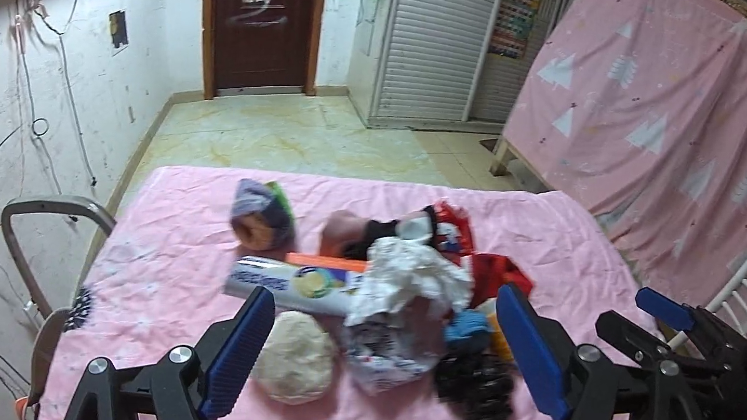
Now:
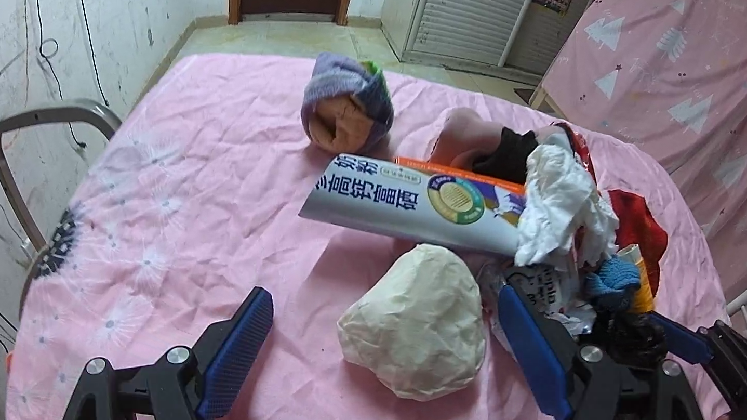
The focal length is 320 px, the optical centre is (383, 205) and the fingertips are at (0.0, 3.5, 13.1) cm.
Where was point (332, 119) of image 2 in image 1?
[249, 228]
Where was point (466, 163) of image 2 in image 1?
[339, 252]
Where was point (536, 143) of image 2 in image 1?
[394, 231]
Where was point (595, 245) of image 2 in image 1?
[433, 305]
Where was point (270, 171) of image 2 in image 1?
[213, 265]
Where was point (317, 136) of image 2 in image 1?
[242, 240]
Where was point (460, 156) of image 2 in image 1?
[335, 247]
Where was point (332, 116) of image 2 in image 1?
[249, 226]
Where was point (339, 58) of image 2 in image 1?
[251, 185]
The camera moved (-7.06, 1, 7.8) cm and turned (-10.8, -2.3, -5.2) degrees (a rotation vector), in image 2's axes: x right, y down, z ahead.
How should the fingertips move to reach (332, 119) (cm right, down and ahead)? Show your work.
Same point in image 1: (249, 228)
Lens distortion: too large to triangulate
Estimated depth: about 16.6 cm
Right of the camera = (x - centre x) * depth / focal length = (332 - 383) * 16.6 / 320 = -2.6 cm
Down from the camera = (y - centre y) * depth / focal length = (119 - 205) * 16.6 / 320 = -4.5 cm
Offset = (right, down, depth) - fingertips = (-2.6, -4.5, 16.6) - (0.0, 3.5, 13.1) = (-2.6, -8.0, 3.5) cm
Between the fingers? no
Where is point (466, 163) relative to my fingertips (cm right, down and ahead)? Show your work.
Same point in image 1: (339, 252)
Lens distortion: small
Without the rotation = (339, 252) rotated by (10.8, 2.3, 5.2) degrees = (351, 188)
Shift in x = 351 - 466 = -115 px
Pixels from centre = 351 - 383 = -32 px
Depth = (focal length * move right - pixels from centre * move ahead) / shift = (320 * (-7.06) - (-32) * 7.8) / (-115) = (-2259.2 - (-249.6)) / (-115) = -2009.6 / (-115) = 17.5 cm
Right of the camera: about 4.7 cm
Down from the camera: about -2.4 cm
Offset = (right, down, depth) - fingertips = (4.7, -2.4, 17.5) - (0.0, 3.5, 13.1) = (4.7, -5.9, 4.4) cm
Between the fingers? no
